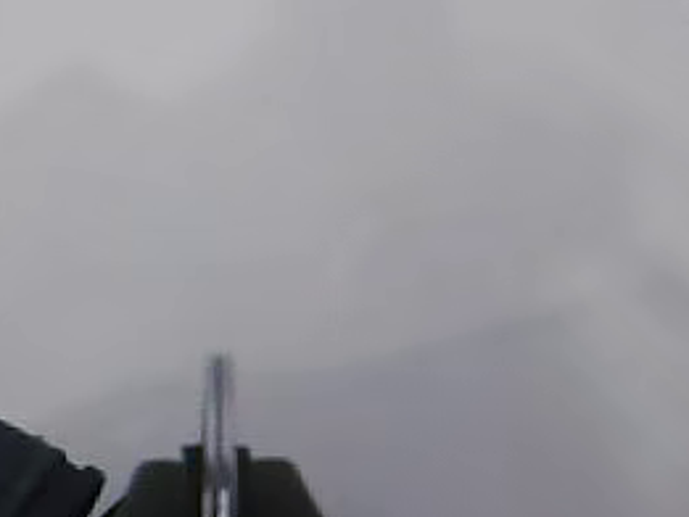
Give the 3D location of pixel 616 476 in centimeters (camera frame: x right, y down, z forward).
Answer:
(7.0, 5.6, 34.2)

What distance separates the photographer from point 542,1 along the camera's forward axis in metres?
0.41

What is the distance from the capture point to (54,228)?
0.36 meters

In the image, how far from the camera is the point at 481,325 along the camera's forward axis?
0.36 metres

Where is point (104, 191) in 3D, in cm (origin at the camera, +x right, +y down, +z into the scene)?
(-6.8, -1.9, 36.2)

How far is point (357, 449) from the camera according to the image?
1.106 feet

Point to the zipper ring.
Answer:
(220, 441)

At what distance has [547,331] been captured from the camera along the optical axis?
359 millimetres

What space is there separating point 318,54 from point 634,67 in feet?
0.32

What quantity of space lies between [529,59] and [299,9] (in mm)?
71

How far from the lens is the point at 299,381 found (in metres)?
0.34

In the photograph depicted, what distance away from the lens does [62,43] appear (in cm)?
38.2

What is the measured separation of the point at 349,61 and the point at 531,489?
5.45 inches

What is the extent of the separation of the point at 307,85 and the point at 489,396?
108mm

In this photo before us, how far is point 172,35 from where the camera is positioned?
15.30 inches
